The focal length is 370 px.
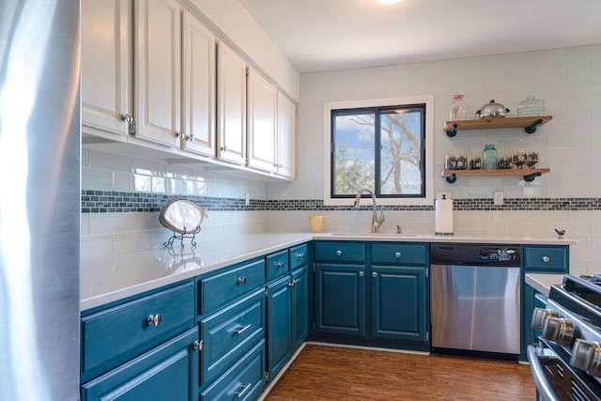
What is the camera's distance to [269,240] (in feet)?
8.15

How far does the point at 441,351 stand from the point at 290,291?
1.29m

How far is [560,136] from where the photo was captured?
3.08 meters

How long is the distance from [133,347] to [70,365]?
582mm

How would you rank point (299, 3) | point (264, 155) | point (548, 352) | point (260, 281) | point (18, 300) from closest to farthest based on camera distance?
point (18, 300), point (548, 352), point (260, 281), point (299, 3), point (264, 155)

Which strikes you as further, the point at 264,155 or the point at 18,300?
the point at 264,155

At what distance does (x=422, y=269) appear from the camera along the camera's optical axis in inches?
109

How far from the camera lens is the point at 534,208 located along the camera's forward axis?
310cm

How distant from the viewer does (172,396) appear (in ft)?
4.08

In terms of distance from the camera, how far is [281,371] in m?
2.38

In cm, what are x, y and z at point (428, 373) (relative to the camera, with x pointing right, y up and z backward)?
(85, -114, -247)

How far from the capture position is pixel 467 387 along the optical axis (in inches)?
89.5

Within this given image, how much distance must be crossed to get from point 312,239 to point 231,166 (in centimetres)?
91

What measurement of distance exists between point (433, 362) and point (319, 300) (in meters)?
0.92

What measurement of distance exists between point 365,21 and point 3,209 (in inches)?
106

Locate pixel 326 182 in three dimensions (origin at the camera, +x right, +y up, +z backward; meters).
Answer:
(0.25, 0.17, -3.59)

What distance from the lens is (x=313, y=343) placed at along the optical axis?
2996 mm

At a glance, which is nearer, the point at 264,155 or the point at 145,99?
the point at 145,99

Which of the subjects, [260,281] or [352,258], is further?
[352,258]

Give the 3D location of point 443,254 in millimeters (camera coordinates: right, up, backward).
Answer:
(1054, -401, -2748)

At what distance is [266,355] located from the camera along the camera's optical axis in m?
2.05

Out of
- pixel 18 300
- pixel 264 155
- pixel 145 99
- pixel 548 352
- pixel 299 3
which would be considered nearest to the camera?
pixel 18 300

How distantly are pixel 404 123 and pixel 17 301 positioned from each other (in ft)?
11.1
